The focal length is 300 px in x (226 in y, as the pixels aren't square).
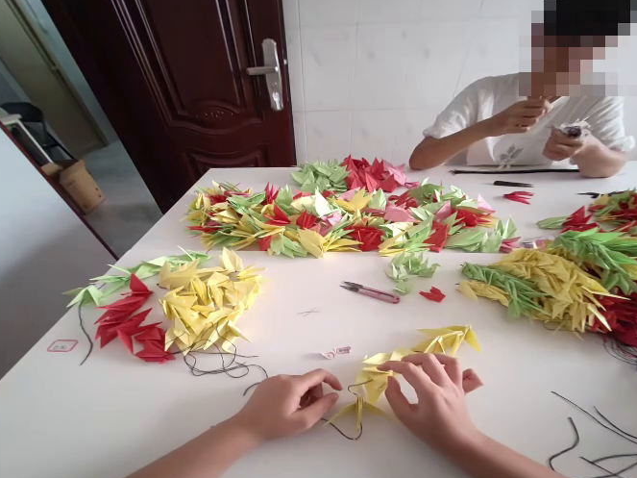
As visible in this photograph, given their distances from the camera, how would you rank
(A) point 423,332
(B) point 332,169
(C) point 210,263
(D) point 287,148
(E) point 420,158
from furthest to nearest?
(D) point 287,148 → (E) point 420,158 → (B) point 332,169 → (C) point 210,263 → (A) point 423,332

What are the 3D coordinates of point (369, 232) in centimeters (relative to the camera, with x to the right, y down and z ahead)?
(10.3, -1.3, 63.5)

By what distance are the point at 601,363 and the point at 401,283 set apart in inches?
11.53

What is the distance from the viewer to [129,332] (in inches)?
16.33

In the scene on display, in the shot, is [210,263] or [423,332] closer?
[423,332]

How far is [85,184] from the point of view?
9.120 feet

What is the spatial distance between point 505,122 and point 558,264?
0.49m

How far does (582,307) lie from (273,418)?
16.84 inches

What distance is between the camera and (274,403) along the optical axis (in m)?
0.27

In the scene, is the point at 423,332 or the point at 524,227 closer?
the point at 423,332

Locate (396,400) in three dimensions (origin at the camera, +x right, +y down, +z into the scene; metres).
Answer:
(0.085, 0.229, 0.291)

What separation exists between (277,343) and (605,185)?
41.54 inches

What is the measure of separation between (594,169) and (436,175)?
391 mm

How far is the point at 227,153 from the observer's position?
1.93 meters

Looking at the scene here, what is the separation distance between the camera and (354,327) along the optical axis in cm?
43.3

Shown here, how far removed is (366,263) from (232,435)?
41.4cm

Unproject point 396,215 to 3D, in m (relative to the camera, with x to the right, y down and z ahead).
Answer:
(0.166, -0.060, 0.676)

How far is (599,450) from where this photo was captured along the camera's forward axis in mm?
275

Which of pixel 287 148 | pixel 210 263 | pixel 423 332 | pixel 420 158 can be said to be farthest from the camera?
pixel 287 148

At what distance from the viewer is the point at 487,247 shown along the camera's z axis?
1.994 feet

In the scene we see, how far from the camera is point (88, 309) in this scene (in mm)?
493

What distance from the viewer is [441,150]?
982mm

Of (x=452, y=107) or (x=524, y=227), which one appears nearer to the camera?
(x=524, y=227)
